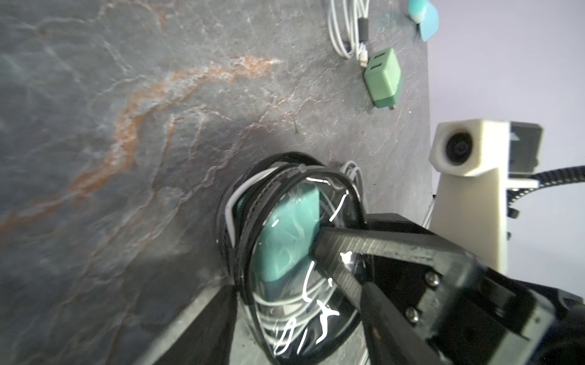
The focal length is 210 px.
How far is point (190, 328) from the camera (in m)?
0.068
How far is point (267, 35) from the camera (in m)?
0.130
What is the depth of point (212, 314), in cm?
7.5
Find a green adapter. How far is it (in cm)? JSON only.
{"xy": [382, 75], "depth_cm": 21.7}
